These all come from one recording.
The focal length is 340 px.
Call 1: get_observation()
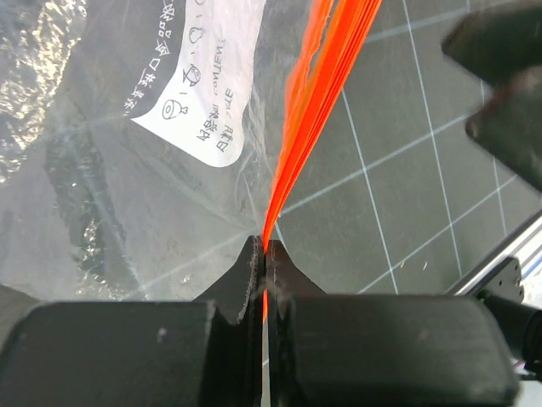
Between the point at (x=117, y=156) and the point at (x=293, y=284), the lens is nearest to the point at (x=293, y=284).
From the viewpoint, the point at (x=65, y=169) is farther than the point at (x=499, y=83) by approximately 9.9 cm.
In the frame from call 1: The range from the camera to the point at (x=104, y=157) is 20.3 cm.
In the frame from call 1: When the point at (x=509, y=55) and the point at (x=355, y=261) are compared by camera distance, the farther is the point at (x=355, y=261).
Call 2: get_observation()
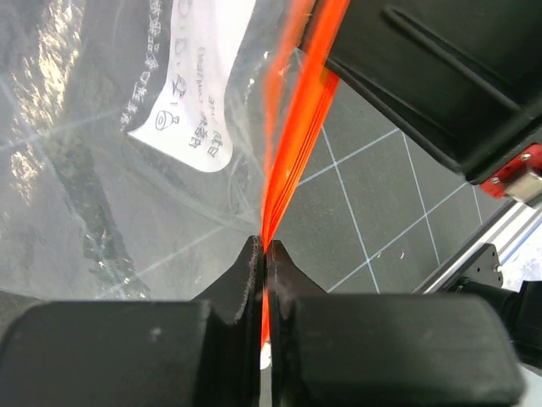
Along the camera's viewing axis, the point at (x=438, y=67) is 10.3 cm out.
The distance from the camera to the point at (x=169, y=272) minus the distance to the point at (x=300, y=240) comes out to -5.8 cm.
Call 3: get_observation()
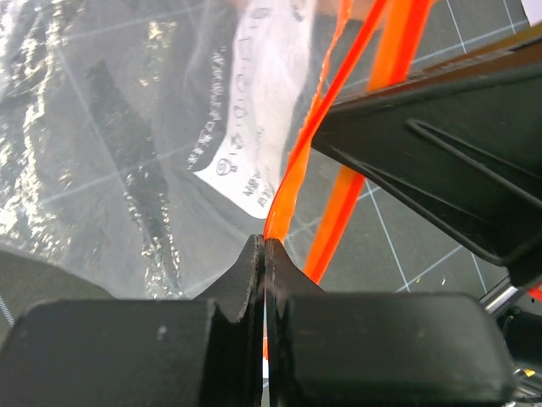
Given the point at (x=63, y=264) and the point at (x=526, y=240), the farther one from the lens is the point at (x=63, y=264).
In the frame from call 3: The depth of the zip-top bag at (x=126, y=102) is 26.5 cm.
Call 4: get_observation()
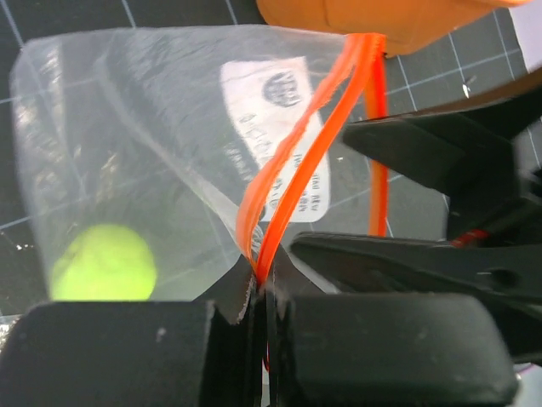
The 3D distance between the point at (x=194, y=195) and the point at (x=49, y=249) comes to 14.5 cm.
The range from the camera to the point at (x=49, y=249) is 31.4 cm.
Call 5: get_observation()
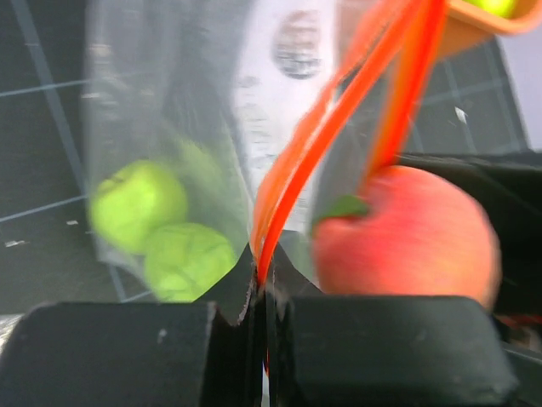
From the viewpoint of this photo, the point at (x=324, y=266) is 12.6 cm away.
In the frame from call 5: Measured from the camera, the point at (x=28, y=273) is 29.5 cm away.
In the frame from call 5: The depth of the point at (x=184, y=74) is 33.5 cm.
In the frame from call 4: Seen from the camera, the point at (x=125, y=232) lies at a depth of 33.7 cm.
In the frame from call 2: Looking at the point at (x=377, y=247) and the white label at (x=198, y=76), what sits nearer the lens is the white label at (x=198, y=76).
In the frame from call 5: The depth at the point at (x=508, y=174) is 13.6 cm.
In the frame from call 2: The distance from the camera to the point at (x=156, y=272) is 24.1 cm.
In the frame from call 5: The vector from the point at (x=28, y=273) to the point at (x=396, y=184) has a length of 32.0 cm.
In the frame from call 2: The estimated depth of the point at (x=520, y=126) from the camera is 9.5 cm.
